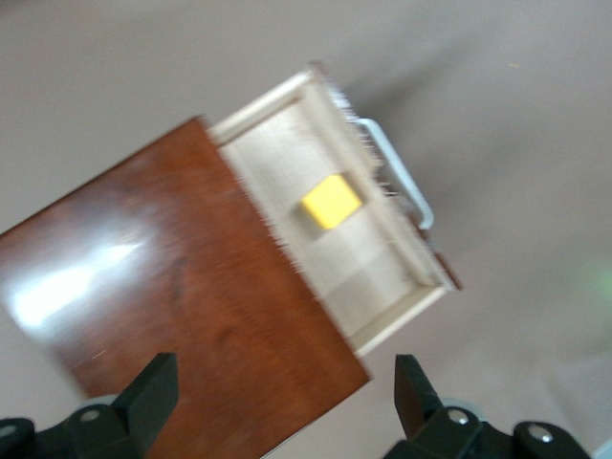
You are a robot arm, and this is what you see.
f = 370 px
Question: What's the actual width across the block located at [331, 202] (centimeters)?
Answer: 6.1

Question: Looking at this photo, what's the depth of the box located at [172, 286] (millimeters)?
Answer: 377

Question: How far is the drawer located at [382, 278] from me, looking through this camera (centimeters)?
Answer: 50.0

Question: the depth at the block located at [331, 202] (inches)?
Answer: 17.8

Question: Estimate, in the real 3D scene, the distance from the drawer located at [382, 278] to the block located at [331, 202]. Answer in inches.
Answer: 5.2

